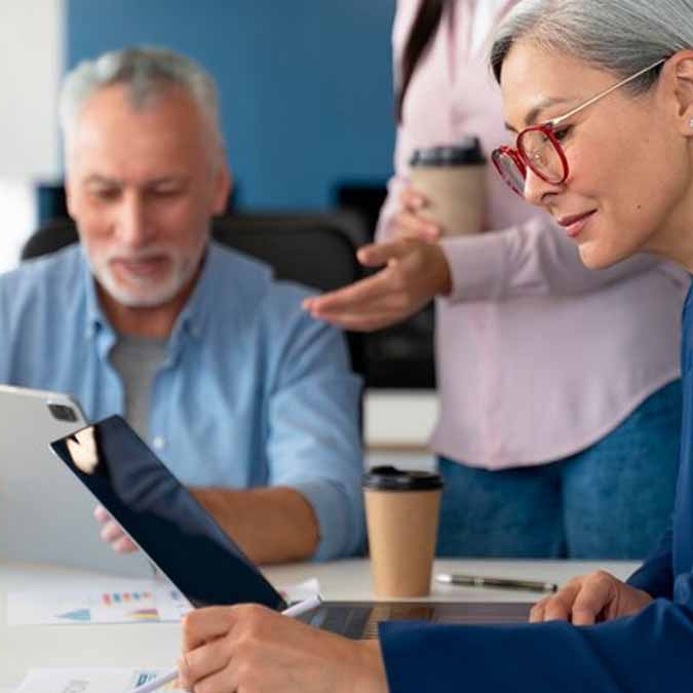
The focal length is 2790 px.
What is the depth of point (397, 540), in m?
2.704
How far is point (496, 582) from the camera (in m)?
2.757
